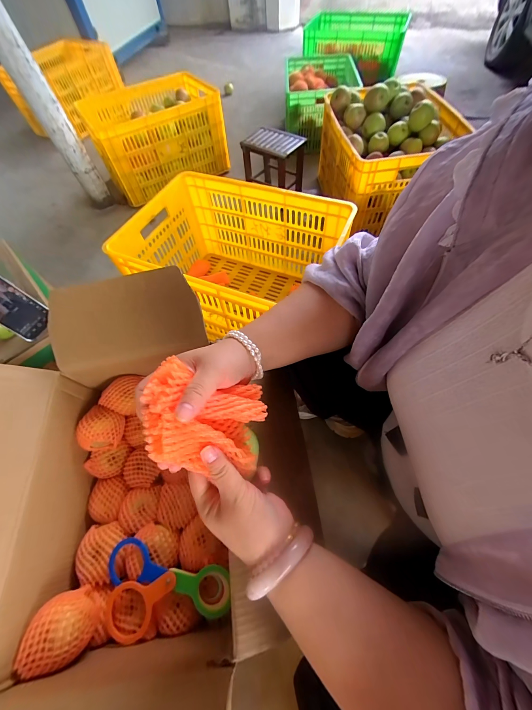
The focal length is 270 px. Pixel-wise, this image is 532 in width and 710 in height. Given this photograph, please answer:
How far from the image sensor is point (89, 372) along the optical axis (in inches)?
20.70

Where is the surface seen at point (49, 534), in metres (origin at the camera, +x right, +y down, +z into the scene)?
(-0.343, 0.284, 0.423)

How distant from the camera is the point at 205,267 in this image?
3.577 ft

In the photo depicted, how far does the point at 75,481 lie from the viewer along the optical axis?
19.73 inches

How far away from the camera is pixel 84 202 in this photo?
136.7 cm

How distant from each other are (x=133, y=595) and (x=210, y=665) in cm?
20.1

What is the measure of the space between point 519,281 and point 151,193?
1.562 m

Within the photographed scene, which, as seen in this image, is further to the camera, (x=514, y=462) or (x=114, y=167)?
(x=114, y=167)

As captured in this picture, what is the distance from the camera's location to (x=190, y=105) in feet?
4.005

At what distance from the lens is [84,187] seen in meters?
1.262

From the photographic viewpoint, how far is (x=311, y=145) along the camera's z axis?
159.5cm

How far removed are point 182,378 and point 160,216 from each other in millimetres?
808

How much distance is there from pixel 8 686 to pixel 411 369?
24.44 inches

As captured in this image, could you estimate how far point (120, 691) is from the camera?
0.292 meters

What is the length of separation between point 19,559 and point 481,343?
0.612 metres

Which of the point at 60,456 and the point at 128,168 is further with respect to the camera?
the point at 128,168

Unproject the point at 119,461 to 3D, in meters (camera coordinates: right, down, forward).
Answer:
(-0.298, 0.216, 0.542)

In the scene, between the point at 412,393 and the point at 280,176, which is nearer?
the point at 412,393

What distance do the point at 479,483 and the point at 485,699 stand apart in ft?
0.424

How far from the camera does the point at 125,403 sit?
52.7cm

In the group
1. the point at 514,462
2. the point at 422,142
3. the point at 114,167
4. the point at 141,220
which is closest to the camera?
the point at 514,462

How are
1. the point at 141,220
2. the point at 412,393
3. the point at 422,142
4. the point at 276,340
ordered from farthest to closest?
the point at 422,142, the point at 141,220, the point at 276,340, the point at 412,393

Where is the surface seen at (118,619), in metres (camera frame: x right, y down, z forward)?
(-0.229, 0.411, 0.416)
